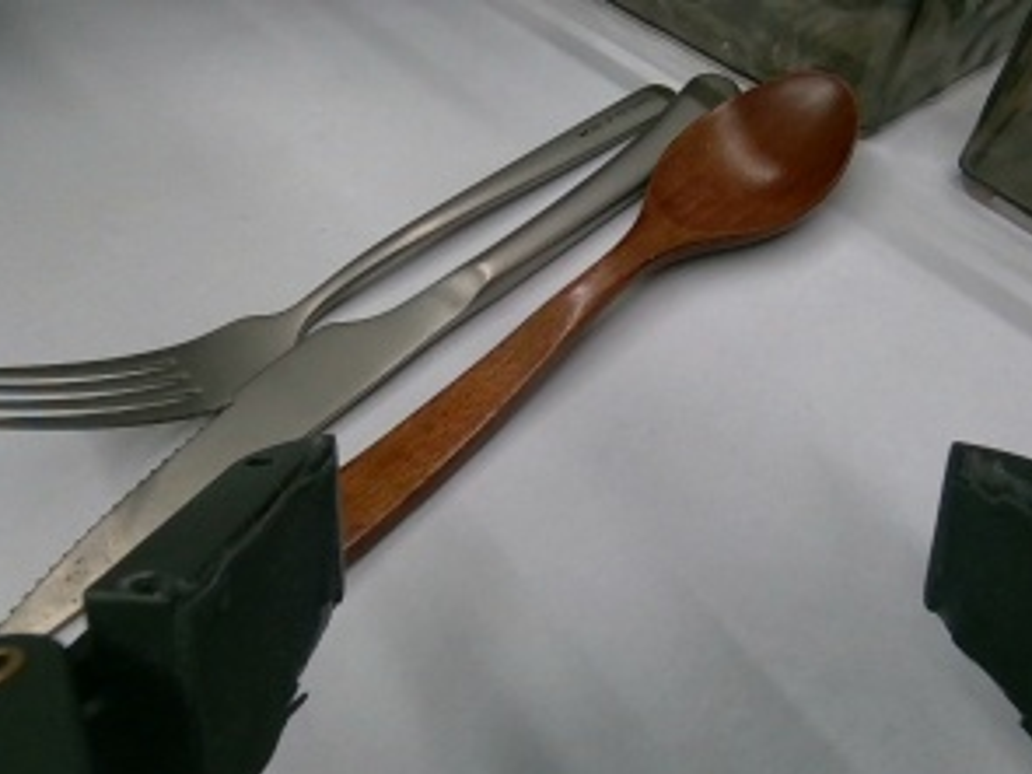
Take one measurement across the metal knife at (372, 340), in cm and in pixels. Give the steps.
Actual size ≈ 21.2 cm
Opposite edges: (11, 610), (723, 78)
Size in pixels = sqrt((723 - 11)^2 + (610 - 78)^2) = 889 px
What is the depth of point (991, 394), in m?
0.16
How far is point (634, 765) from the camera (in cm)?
11.6
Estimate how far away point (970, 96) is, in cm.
22.4
